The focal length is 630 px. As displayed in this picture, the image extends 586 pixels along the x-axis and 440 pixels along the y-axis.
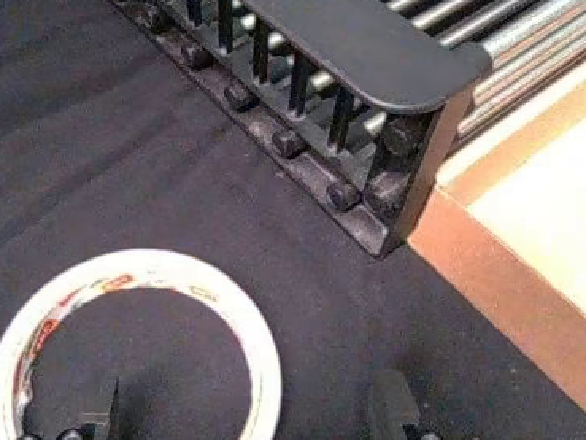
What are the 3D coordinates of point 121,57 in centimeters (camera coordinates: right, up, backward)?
(-8.1, 7.6, -28.6)

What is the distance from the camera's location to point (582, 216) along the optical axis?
249mm

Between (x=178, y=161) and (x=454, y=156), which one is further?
(x=178, y=161)

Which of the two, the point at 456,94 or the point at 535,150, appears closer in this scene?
the point at 456,94

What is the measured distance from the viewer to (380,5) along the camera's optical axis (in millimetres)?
179

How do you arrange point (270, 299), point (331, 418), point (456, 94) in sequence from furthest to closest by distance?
point (270, 299) → point (331, 418) → point (456, 94)

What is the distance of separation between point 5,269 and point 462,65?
0.556ft

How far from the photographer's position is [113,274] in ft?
0.701

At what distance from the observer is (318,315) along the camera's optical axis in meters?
0.220

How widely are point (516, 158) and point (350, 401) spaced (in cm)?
11.3

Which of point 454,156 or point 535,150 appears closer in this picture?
point 454,156

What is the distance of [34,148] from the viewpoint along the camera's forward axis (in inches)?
9.95

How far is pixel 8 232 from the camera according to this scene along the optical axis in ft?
0.753

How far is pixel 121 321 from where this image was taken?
213mm

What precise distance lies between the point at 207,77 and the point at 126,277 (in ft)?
0.344

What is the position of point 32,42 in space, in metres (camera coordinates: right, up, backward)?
(-0.126, 0.087, -0.289)

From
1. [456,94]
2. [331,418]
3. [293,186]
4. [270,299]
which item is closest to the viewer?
[456,94]

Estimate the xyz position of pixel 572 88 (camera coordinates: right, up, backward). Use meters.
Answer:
(0.099, 0.047, -0.232)

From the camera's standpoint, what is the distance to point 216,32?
0.873 ft

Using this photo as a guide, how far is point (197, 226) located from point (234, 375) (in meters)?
0.060

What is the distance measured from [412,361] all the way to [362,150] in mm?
80

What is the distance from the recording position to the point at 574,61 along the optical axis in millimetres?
240

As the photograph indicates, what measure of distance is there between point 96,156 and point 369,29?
0.434ft
